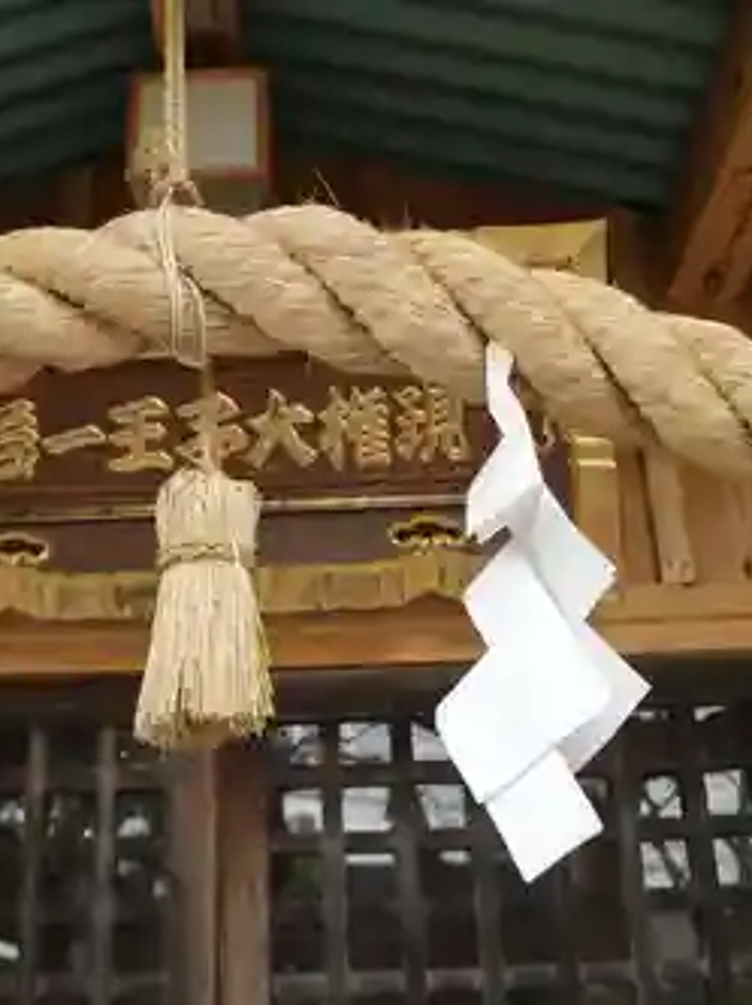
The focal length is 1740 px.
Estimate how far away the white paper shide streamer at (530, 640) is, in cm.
93.2
